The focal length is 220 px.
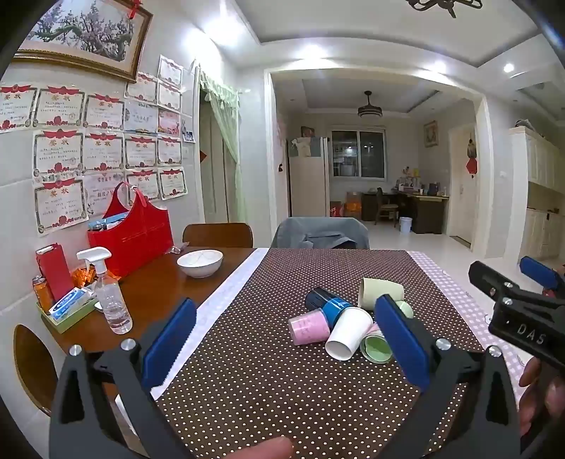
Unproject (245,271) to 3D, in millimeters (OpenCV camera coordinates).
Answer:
(-131, 119, 732)

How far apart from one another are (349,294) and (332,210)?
4474 mm

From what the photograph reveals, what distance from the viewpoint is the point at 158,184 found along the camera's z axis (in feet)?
3.72

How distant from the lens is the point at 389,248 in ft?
9.52

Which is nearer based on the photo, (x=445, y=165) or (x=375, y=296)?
(x=375, y=296)

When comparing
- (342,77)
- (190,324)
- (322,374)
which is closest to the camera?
(190,324)

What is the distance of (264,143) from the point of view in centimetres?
237.2

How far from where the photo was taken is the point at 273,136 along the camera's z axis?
98.05 inches

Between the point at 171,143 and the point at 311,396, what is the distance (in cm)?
150.9

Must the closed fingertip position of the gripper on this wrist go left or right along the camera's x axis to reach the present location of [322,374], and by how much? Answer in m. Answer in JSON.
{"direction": "right", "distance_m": 0.064}

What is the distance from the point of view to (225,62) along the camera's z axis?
5.876 ft

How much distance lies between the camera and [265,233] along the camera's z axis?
8.764 ft

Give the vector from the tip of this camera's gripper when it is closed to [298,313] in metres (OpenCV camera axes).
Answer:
(0.034, 0.147, 0.364)

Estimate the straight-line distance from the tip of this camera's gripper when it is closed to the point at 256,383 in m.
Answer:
0.27

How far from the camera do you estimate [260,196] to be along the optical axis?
8.311 ft

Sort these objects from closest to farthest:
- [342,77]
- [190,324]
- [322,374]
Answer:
[190,324] < [322,374] < [342,77]

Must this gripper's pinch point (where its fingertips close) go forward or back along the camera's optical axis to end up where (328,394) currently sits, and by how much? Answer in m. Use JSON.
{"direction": "forward", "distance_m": 0.135}

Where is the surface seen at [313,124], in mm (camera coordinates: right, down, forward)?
(680, -2620, 4583)

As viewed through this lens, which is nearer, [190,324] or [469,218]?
[190,324]

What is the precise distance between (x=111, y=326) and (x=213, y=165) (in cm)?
228.3

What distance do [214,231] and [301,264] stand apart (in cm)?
60.1

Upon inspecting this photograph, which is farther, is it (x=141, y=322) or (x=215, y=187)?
(x=215, y=187)

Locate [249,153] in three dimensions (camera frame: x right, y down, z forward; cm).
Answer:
(-41.1, -97.8, 241.1)

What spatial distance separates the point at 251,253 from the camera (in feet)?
2.96

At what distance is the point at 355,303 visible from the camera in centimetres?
51.7

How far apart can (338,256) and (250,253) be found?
36.6cm

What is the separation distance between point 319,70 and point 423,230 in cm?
322.5
